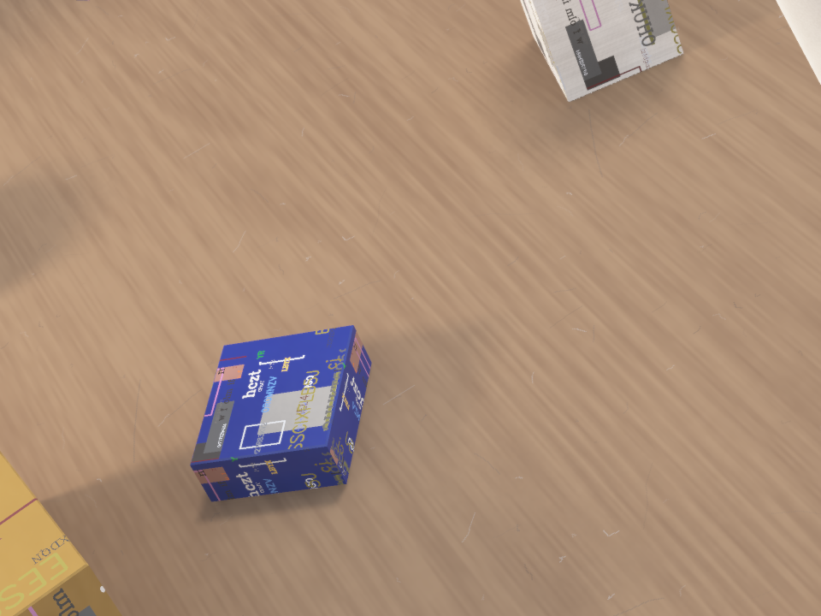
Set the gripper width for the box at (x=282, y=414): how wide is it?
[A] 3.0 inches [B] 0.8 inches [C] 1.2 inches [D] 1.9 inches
[A]
